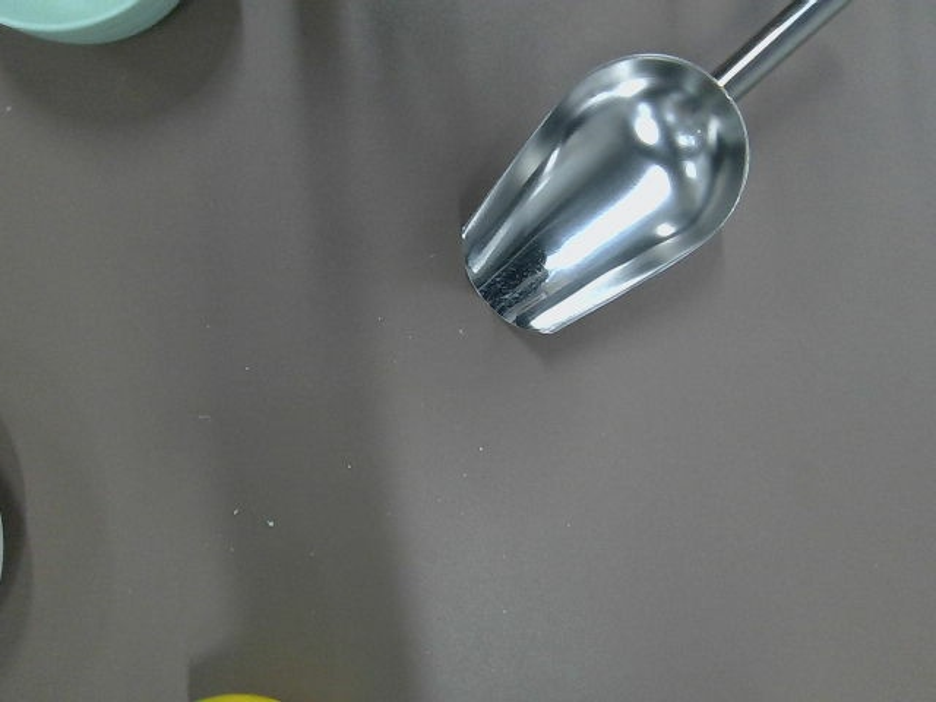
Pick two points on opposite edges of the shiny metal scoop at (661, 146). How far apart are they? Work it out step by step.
Physical size ≈ 9.2 cm
Opposite edges: (589, 74), (729, 214)
Size in pixels = √((729 − 589)² + (214 − 74)²) = 198 px
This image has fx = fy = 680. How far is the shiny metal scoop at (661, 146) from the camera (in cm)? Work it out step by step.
Depth = focal length × physical size / size in pixels = 680 × 9.2 / 198 = 31.6 cm
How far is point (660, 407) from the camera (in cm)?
35.5
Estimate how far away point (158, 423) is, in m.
0.36
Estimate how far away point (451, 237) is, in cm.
35.6
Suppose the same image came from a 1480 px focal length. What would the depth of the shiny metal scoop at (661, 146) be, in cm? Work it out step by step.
Depth = focal length × physical size / size in pixels = 1480 × 9.2 / 198 = 68.8 cm
